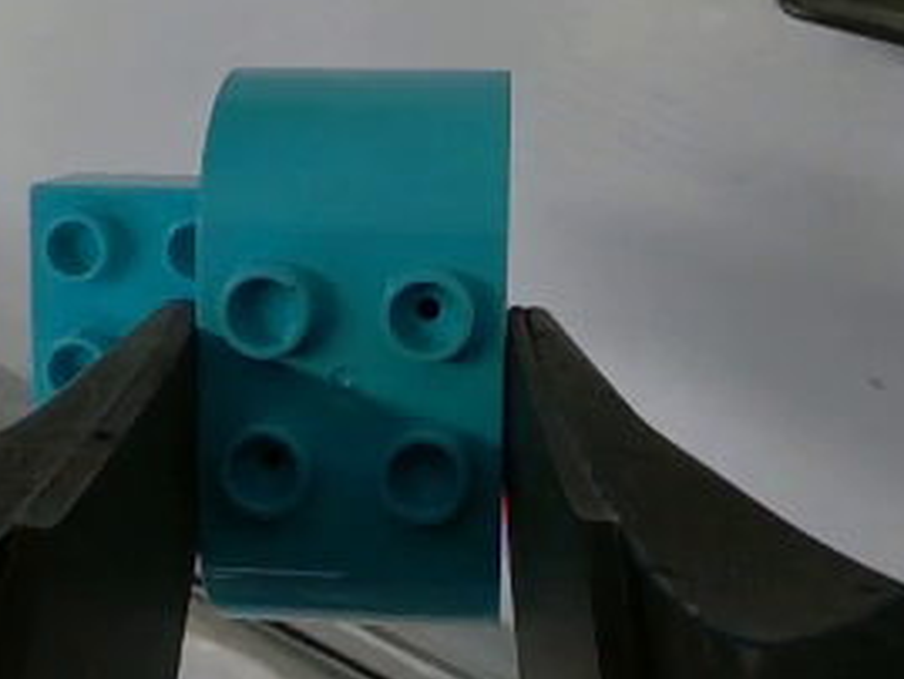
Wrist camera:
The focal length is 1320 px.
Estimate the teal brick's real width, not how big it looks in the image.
3 cm
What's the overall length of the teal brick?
6 cm
